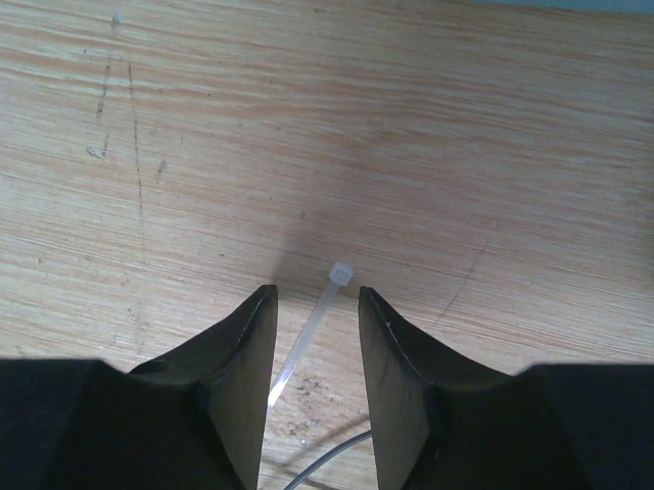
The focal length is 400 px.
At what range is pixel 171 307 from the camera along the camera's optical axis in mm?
157

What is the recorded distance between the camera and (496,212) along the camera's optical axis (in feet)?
0.488

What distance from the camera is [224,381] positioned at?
0.251ft

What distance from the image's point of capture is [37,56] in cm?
13.6

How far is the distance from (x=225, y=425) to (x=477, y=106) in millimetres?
127

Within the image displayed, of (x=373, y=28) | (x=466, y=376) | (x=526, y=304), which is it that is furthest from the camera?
(x=526, y=304)

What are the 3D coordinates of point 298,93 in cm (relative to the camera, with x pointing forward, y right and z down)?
(13.9, -1.1, -5.4)

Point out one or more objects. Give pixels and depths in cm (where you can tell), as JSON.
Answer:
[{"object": "zip tie", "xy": [308, 335]}, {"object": "table", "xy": [460, 123], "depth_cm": 14.1}]

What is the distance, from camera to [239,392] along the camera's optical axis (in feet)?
0.293

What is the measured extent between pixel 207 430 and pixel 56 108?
0.131m

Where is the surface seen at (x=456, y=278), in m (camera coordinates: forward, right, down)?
(0.154, 0.049, 0.012)

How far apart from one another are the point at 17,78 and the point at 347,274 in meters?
0.135

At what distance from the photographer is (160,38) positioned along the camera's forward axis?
0.441 feet

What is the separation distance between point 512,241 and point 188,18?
0.139 m

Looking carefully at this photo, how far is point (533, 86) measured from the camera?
0.139 m

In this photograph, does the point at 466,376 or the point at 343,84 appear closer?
the point at 466,376

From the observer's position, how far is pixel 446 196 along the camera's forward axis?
14.7 cm
